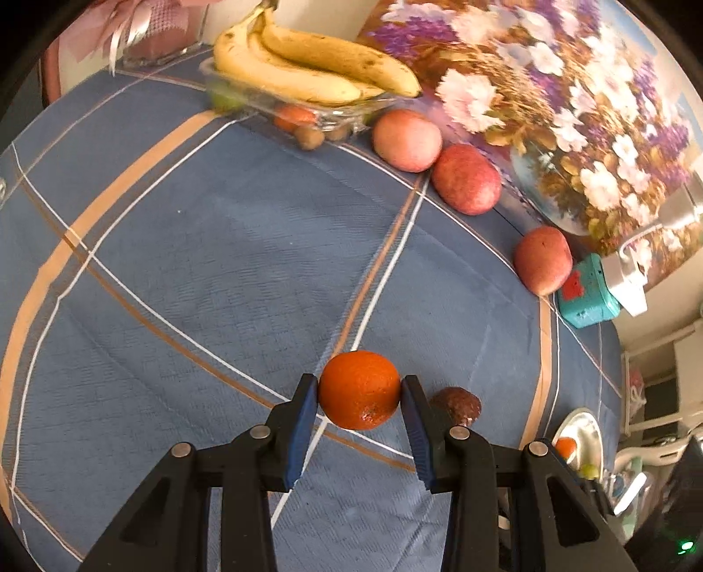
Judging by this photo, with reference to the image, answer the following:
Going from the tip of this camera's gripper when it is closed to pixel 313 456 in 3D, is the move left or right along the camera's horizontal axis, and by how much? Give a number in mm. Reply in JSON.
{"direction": "left", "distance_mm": 25}

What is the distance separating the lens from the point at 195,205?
15.9 cm

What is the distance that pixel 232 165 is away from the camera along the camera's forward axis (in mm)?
180

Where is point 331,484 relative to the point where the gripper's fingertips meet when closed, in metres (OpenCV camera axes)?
(-0.015, 0.070, 0.007)

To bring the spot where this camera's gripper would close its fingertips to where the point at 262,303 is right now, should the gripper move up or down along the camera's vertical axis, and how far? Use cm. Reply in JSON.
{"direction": "up", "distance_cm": 3.8}

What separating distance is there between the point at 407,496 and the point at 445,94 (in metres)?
0.379

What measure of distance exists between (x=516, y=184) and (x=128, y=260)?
1.302 ft

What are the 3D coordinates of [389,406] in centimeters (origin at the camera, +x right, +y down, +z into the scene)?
(1.5, 4.2, 11.1)

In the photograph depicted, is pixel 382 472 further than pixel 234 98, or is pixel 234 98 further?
pixel 234 98

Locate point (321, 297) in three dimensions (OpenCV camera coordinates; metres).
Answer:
(-0.022, -0.008, 0.174)

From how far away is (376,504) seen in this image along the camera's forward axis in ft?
0.463

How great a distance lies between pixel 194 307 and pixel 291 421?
0.103m

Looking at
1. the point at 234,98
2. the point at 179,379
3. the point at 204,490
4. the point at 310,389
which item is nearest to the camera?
the point at 204,490

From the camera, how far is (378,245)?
0.203 m

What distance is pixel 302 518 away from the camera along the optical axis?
0.123m

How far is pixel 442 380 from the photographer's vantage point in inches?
7.35

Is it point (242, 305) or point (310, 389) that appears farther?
point (242, 305)

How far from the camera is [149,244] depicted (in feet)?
0.454

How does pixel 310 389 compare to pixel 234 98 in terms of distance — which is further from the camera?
pixel 234 98

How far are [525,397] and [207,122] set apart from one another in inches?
15.97

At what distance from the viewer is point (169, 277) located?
0.139m

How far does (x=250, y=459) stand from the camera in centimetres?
6.3

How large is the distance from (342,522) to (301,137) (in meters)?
0.296

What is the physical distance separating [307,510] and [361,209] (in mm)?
220

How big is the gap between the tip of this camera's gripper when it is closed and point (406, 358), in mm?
63

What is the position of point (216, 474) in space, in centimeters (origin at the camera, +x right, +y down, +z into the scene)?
(-4.1, 4.9, 6.1)

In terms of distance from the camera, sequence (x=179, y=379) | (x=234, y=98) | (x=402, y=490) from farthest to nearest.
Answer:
(x=234, y=98) → (x=402, y=490) → (x=179, y=379)
